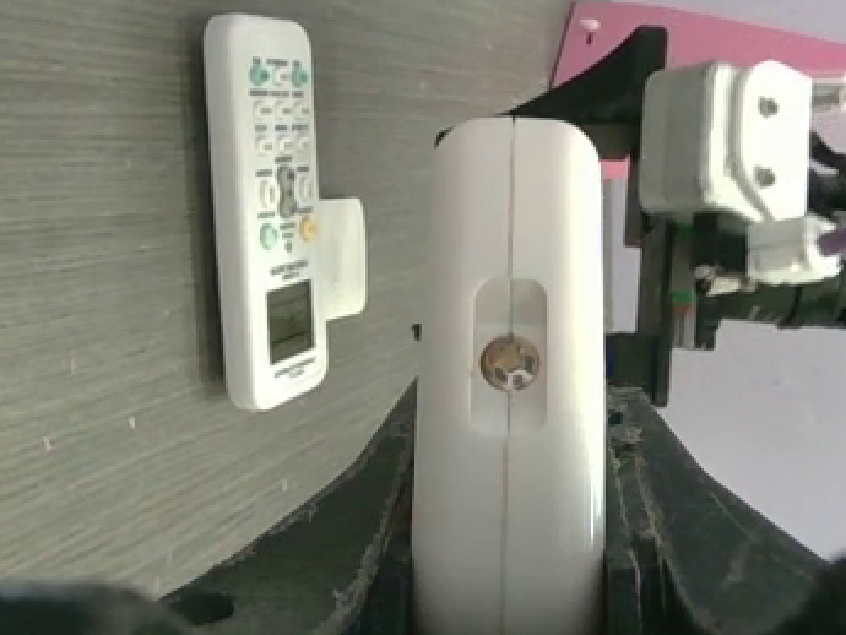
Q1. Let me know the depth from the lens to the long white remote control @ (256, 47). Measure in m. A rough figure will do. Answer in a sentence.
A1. The distance between the lens and the long white remote control @ (256, 47) is 0.35m.

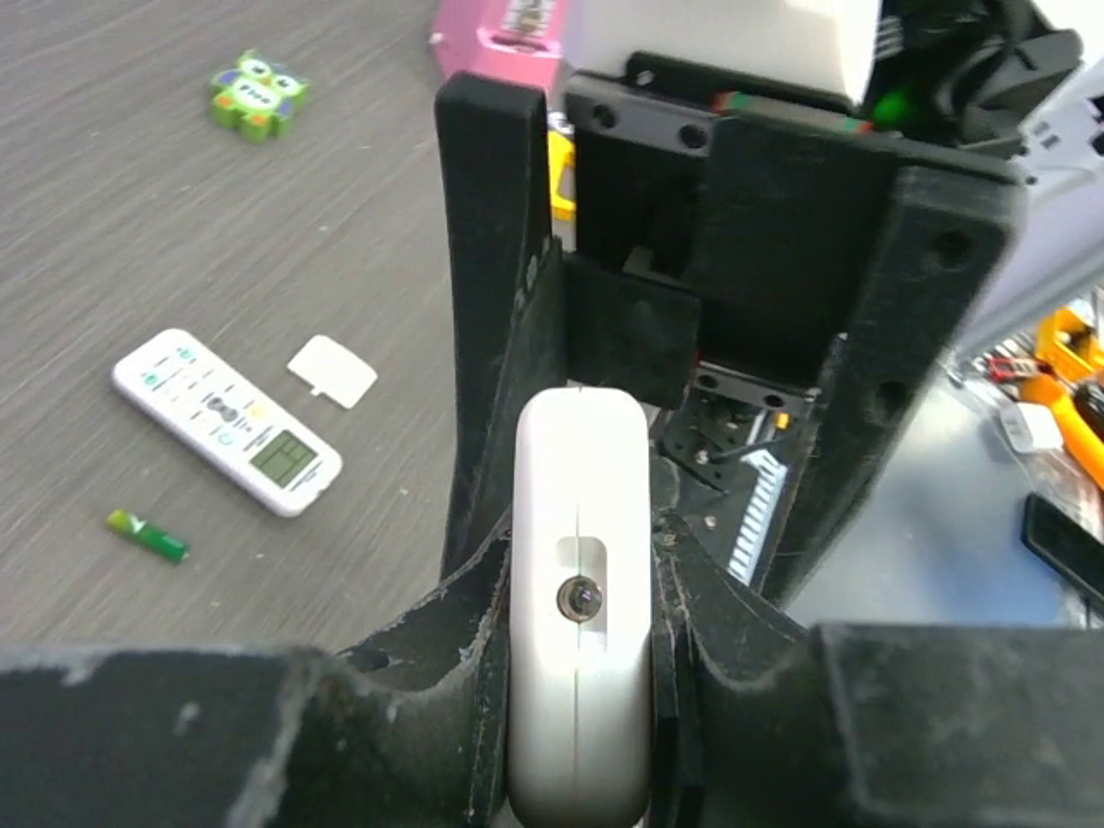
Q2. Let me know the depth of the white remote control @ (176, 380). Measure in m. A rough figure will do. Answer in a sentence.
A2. The distance between the lens and the white remote control @ (176, 380) is 0.43m.

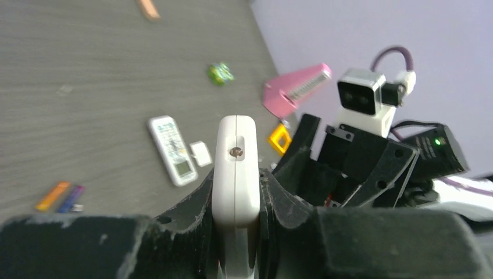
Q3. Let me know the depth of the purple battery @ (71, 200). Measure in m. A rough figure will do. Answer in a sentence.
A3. The distance between the lens and the purple battery @ (71, 200) is 0.34m.

